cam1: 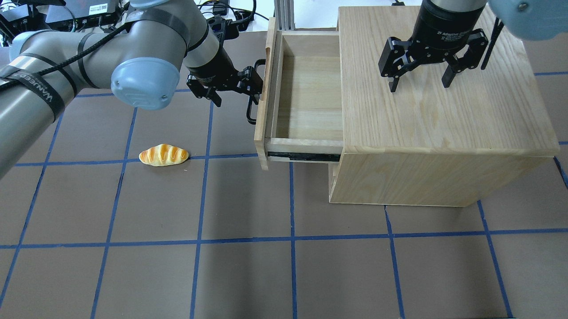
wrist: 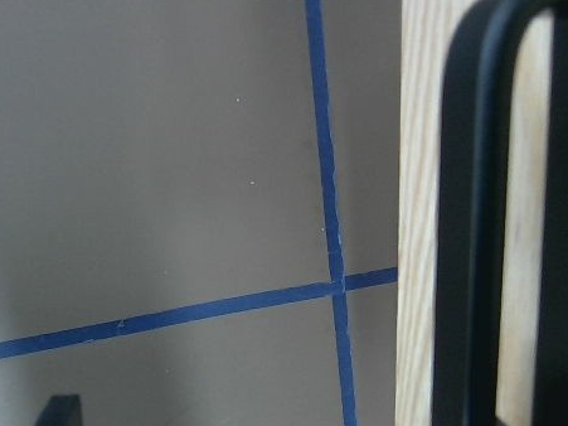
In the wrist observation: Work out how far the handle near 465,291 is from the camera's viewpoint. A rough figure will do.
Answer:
The handle near 465,291 sits about 11 cm away.
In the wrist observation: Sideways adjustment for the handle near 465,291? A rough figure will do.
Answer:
For the handle near 465,291: 4 cm right.
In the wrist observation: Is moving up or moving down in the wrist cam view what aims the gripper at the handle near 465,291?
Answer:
Should be up.
